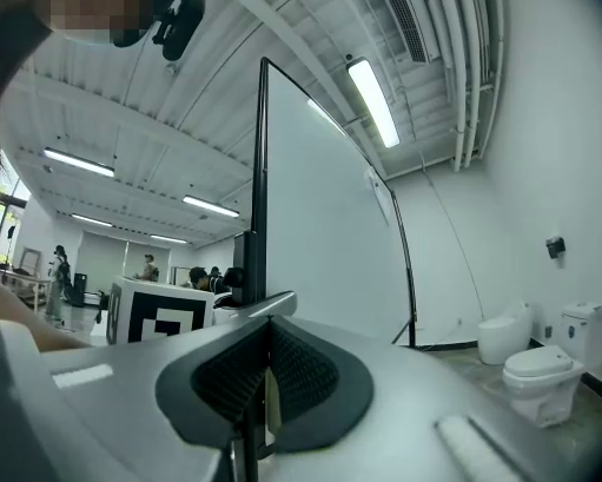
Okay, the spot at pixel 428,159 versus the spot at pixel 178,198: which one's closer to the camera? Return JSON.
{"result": "spot at pixel 428,159"}
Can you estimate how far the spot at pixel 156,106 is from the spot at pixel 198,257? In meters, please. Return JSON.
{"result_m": 5.23}
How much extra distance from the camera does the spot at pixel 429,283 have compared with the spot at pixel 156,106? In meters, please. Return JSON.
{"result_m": 1.06}
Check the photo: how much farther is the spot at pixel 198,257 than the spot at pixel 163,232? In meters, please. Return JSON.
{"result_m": 1.45}
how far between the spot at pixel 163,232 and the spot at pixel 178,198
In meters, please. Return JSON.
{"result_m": 1.94}
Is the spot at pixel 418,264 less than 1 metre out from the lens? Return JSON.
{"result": false}
